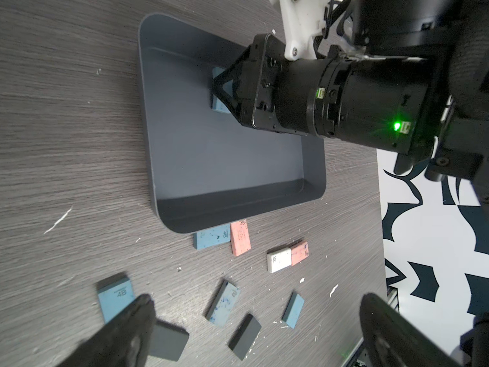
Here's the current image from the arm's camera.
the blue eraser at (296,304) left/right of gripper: right
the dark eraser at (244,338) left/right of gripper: left
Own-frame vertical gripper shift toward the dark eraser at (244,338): down
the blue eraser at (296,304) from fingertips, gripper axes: right: 7.0 cm, then down: 23.1 cm, then forward: 16.8 cm
